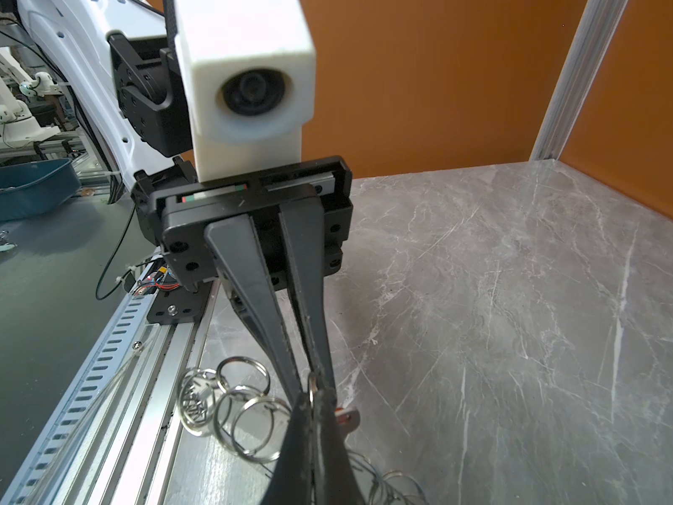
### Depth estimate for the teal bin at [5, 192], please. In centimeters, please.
49.3 cm.

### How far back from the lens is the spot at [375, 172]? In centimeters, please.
69.8 cm.

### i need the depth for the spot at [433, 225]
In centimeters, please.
49.6 cm.

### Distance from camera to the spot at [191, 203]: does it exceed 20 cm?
No.

